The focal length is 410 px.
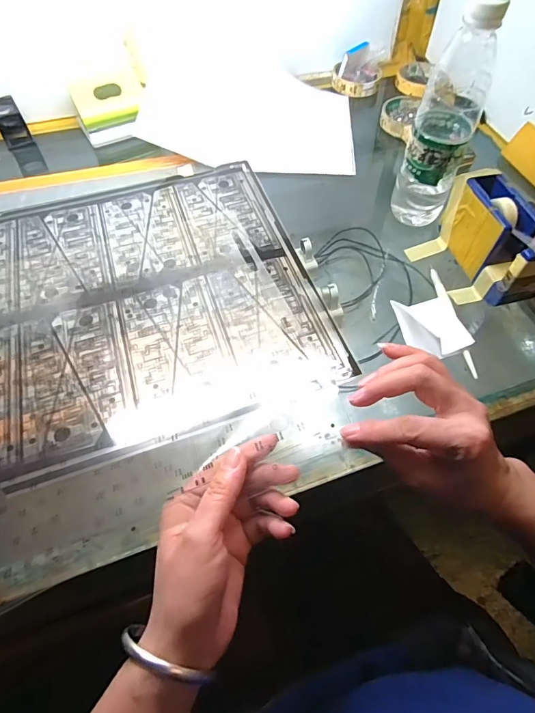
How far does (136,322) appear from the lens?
42.8cm

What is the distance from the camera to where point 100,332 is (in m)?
0.423

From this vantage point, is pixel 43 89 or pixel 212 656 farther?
pixel 43 89

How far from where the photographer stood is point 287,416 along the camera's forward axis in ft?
1.221

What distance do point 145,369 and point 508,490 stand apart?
0.316 metres

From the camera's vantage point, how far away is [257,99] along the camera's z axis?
0.650 metres

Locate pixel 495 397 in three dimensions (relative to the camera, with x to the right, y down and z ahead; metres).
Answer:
(0.217, 0.039, 0.384)

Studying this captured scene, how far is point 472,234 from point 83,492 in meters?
0.443

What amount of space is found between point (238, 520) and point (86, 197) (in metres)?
0.457

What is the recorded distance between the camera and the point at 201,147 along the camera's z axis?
63.3cm

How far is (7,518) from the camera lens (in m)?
0.329

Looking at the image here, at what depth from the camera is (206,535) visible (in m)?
0.250

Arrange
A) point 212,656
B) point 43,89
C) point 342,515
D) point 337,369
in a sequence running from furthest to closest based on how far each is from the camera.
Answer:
point 43,89
point 342,515
point 337,369
point 212,656

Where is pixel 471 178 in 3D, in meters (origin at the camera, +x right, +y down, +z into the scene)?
(0.219, -0.191, 0.419)

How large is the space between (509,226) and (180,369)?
0.349m

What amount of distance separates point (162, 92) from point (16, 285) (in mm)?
387

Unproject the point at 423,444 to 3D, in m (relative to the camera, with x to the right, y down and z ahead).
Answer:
(0.099, 0.055, 0.259)

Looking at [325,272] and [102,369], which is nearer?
[102,369]

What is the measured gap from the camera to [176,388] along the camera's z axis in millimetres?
387

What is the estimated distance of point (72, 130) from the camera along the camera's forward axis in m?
0.673

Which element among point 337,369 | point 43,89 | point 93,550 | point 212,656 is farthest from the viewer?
point 43,89

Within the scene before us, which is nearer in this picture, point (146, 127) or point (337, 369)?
point (337, 369)

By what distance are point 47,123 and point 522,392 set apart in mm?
776
